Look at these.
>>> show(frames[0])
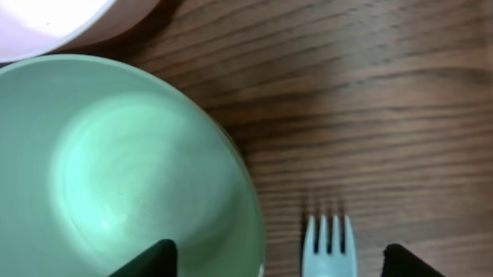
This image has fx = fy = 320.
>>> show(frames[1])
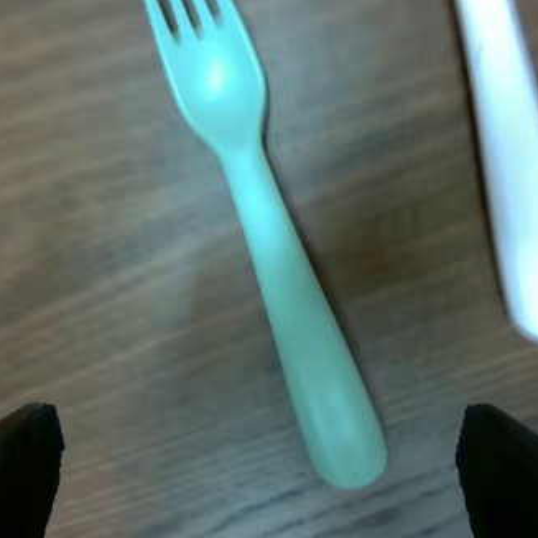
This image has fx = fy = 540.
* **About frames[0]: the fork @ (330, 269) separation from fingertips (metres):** 0.06
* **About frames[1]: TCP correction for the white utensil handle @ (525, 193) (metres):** right: 0.07, up: 0.02
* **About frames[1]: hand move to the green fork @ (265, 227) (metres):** right: 0.00, up: 0.01, forward: 0.06
